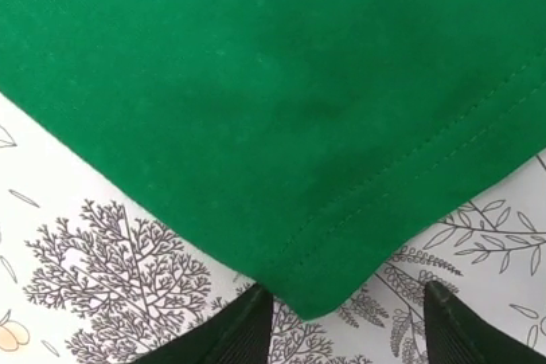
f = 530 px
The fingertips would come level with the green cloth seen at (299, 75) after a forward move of 2.6 centimetres.
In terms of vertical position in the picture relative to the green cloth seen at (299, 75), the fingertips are further down.
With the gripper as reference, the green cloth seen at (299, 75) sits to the left.
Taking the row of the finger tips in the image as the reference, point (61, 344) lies below it.
